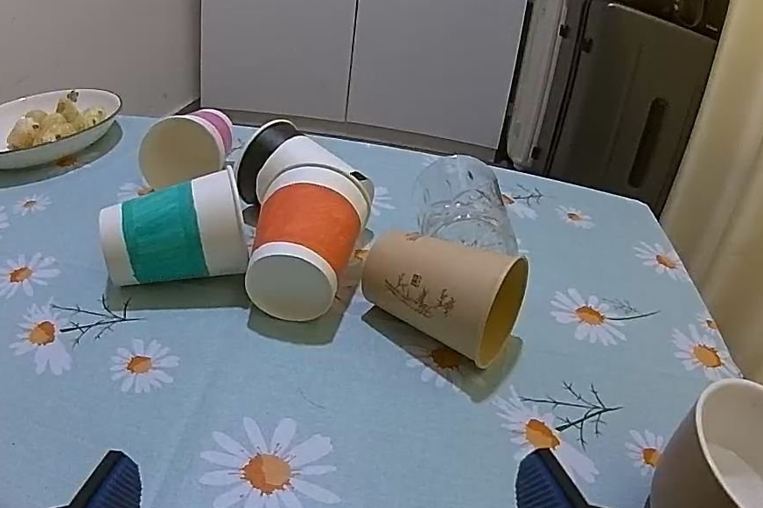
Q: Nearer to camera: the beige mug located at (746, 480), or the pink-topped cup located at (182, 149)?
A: The beige mug.
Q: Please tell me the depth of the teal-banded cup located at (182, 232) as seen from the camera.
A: 321 mm.
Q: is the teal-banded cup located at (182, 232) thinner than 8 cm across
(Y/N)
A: Y.
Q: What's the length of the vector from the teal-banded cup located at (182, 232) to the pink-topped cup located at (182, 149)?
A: 141 mm.
